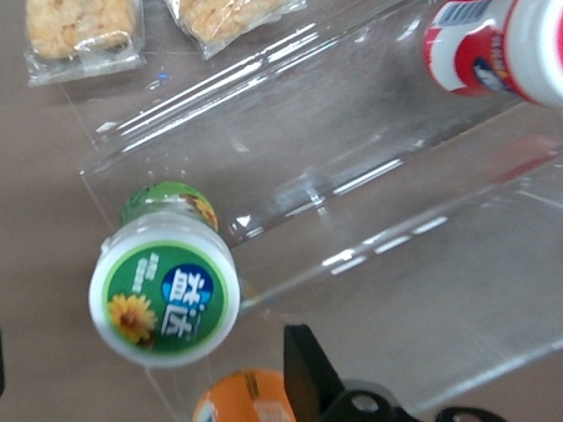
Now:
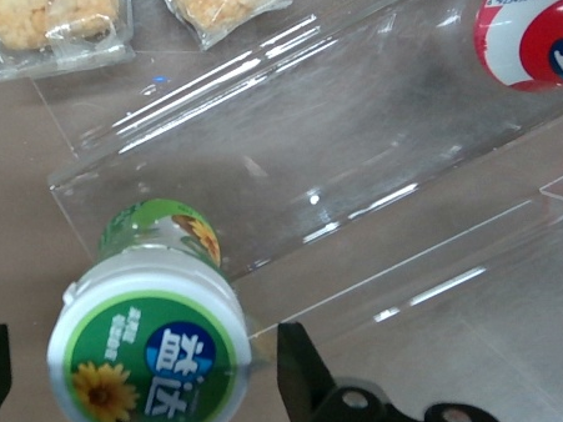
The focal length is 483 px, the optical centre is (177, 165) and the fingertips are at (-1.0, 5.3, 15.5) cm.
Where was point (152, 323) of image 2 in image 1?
[167, 265]
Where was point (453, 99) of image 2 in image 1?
[408, 101]
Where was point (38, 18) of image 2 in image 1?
[68, 33]
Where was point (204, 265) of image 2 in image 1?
[205, 226]
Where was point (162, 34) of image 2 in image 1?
[171, 45]
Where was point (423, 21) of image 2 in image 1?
[383, 38]
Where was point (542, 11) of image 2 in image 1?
[466, 35]
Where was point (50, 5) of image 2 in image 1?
[79, 23]
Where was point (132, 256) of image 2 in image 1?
[150, 219]
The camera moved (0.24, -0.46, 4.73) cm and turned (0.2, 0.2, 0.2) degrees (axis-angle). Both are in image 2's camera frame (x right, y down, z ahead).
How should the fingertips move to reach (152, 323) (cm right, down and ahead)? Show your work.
Same point in image 1: (167, 265)
Lens distortion: small
Corrected for the turn = (167, 265) rotated by (-0.2, -0.2, -0.2) degrees = (166, 267)
Disparity in y = 267 - 323 = -56 px
Pixels from centre = 267 - 165 = 102 px
Depth = (focal length · move down - pixels from centre · move ahead) / disparity = (483 · (-0.46) - 102 · 4.73) / (-56) = (-222.18 - 482.46) / (-56) = -704.64 / (-56) = 12.6 cm
Right of the camera = (x - centre x) · depth / focal length = (152 - 177) · 12.6 / 483 = -0.7 cm
Down from the camera = (y - centre y) · depth / focal length = (323 - 165) · 12.6 / 483 = 4.1 cm
From the fingertips = (right, down, depth) - fingertips = (-0.7, 4.1, 12.6) - (-1.0, 5.3, 15.5) = (0.3, -1.2, -2.9) cm
Between the fingers? maybe
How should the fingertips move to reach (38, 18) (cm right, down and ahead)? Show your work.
Same point in image 1: (68, 33)
Lens distortion: small
Corrected for the turn = (68, 33) rotated by (-0.2, -0.2, -0.2) degrees = (66, 35)
Disparity in x = 66 - 38 = 28 px
Pixels from centre = 66 - 177 = -111 px
Depth = (focal length · move right - pixels from centre · move ahead) / disparity = (483 · 0.24 - (-111) · 4.73) / 28 = (115.92 - (-525.03)) / 28 = 640.95 / 28 = 22.9 cm
Right of the camera = (x - centre x) · depth / focal length = (38 - 177) · 22.9 / 483 = -6.6 cm
Down from the camera = (y - centre y) · depth / focal length = (18 - 165) · 22.9 / 483 = -7.0 cm
From the fingertips = (right, down, depth) - fingertips = (-6.6, -7.0, 22.9) - (-1.0, 5.3, 15.5) = (-5.6, -12.3, 7.4) cm
Between the fingers? no
